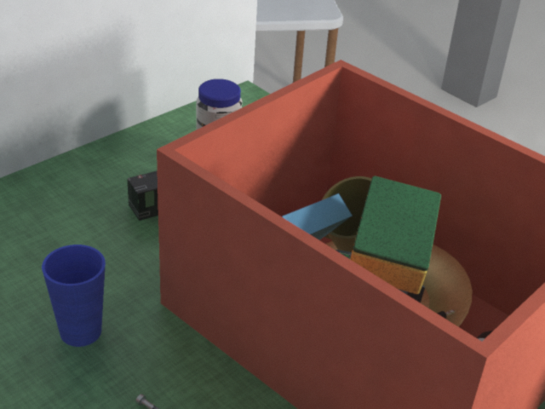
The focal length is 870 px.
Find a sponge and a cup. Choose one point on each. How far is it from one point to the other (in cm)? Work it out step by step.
Sponge: pixel (397, 233), depth ≈ 85.4 cm
Cup: pixel (78, 298), depth ≈ 92.0 cm
Difference in the image plane ≈ 33.4 cm
Depth difference = 92.0 - 85.4 = 6.6 cm
Distance = √(difference in the image plane² + depth difference²) = √(33.4² + 6.6²) = 34.0 cm
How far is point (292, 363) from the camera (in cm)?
89.3
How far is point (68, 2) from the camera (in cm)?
115.1
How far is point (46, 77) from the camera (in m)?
1.19
